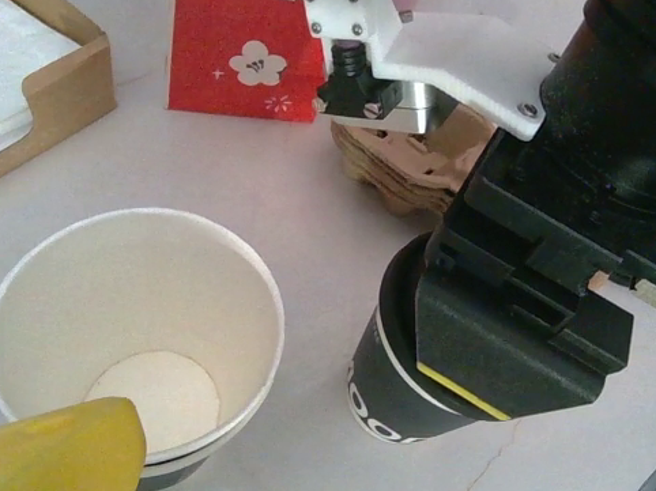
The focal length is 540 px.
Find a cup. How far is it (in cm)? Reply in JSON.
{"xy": [134, 333], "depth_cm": 25.4}
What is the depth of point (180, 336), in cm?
26.3
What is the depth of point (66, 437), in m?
0.076
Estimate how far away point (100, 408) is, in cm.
8.5
